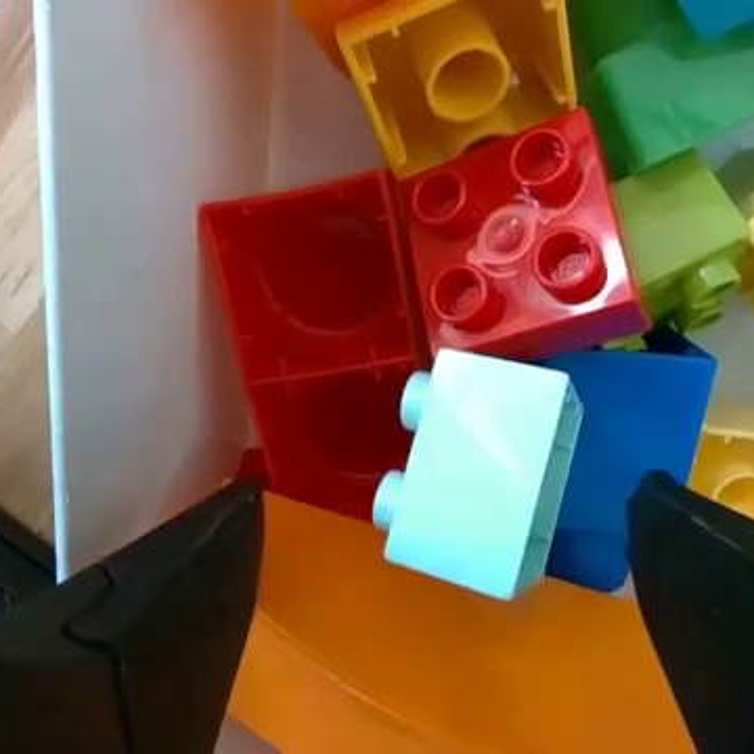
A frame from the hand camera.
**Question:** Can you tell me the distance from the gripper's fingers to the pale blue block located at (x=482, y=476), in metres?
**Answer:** 0.018 m

